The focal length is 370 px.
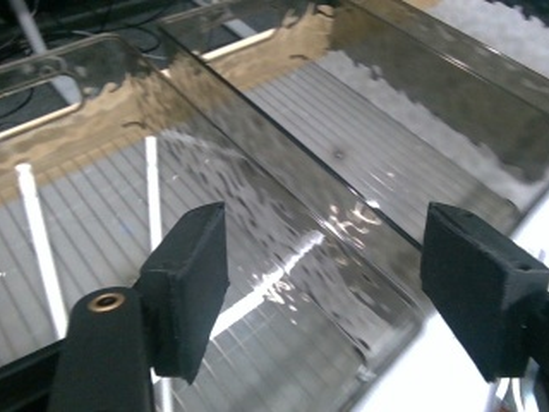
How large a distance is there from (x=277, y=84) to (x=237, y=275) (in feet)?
0.65

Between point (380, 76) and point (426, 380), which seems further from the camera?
point (380, 76)

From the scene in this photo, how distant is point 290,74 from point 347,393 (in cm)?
28.0

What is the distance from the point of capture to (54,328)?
8.32 inches

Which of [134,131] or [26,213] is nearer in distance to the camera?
[26,213]

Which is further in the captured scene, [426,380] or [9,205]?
[9,205]

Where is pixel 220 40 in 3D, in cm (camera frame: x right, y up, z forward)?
(-4.5, 13.8, 31.2)

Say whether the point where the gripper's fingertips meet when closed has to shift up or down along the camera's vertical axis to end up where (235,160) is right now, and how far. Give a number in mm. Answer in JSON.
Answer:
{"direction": "up", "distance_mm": 33}

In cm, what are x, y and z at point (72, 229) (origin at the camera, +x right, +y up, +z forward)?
(-13.1, -1.5, 24.8)

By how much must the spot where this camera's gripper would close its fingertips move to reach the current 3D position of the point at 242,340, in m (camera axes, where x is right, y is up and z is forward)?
(-0.033, -0.069, 0.100)

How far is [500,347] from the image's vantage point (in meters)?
0.07

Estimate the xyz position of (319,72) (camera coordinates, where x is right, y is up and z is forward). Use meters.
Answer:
(0.045, 0.131, 0.364)

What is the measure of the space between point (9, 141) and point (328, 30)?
0.920 ft

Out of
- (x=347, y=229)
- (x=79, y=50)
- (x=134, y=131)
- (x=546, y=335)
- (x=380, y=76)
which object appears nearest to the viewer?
(x=546, y=335)

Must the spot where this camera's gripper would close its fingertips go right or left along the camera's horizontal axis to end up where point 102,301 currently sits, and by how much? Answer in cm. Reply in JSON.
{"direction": "left", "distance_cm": 4.6}

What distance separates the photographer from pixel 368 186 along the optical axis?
286mm

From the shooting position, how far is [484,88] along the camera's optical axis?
0.26m

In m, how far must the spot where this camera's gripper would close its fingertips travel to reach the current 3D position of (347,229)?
0.10

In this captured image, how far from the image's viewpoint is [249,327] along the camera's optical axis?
8.56 inches

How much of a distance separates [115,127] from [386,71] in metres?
0.23

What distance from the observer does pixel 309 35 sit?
360 mm

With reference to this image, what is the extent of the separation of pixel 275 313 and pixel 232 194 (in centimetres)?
7.8

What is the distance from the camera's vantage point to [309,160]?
20.1 centimetres

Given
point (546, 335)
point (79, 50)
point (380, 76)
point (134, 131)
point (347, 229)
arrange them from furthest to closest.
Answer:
point (380, 76) > point (134, 131) > point (79, 50) > point (347, 229) > point (546, 335)

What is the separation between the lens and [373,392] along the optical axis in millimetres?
199

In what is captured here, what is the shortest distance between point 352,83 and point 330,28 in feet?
0.19

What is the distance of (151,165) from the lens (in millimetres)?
281
